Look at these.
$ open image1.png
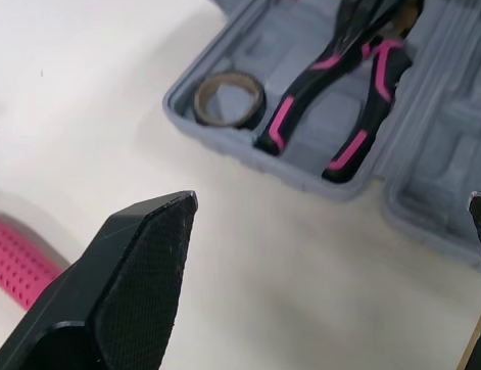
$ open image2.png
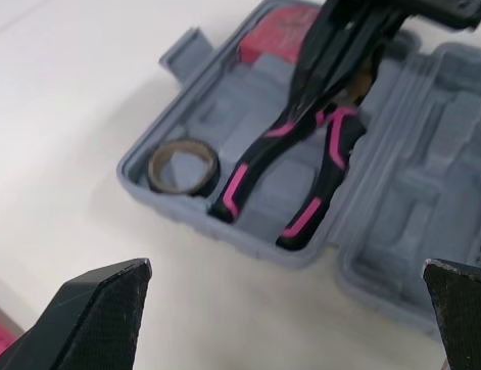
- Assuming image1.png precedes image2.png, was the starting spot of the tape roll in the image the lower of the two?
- No.
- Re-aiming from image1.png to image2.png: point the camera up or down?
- Up.
